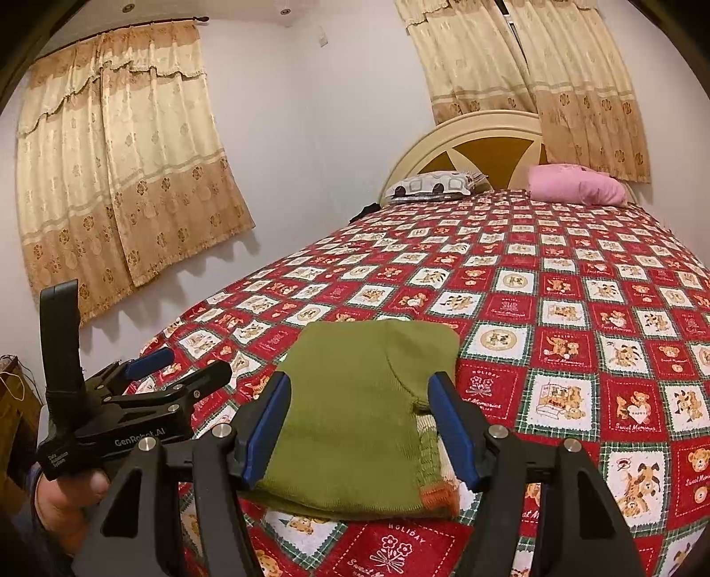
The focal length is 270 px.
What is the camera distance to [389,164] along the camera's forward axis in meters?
1.950

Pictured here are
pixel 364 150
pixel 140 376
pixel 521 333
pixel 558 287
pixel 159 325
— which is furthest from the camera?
pixel 364 150

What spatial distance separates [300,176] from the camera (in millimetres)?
2082

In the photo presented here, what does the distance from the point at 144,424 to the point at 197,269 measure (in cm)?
171.1

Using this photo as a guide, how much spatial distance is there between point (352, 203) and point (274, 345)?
6.888 ft

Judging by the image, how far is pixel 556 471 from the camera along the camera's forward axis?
0.181ft

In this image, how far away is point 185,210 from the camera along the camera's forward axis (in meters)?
1.346

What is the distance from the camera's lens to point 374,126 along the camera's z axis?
72.74 inches

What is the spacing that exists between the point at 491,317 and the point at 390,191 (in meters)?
1.513

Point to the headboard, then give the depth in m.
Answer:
(483,132), 1.395 m

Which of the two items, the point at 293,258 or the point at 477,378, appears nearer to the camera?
the point at 477,378

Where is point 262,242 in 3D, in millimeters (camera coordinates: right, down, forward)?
(-704, -468, 1898)

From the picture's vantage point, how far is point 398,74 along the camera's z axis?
1499mm

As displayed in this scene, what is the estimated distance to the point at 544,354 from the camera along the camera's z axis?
0.281 m

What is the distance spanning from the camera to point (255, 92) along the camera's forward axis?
1.576 metres

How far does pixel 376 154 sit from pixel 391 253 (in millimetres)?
1609

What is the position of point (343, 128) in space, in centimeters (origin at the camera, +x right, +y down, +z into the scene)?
(-12.4, -153.0, 200.2)

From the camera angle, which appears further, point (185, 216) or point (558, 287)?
point (185, 216)
